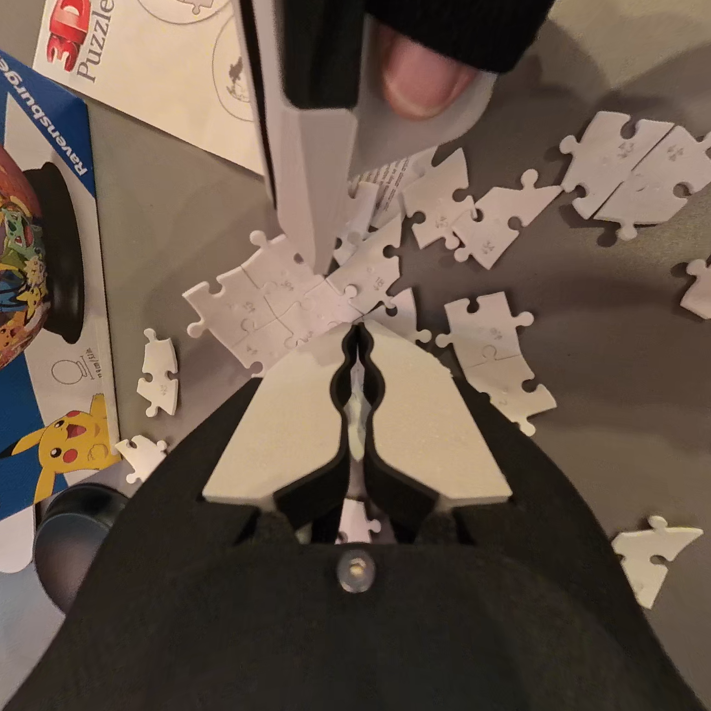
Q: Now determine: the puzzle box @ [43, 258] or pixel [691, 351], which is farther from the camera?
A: The puzzle box @ [43, 258]
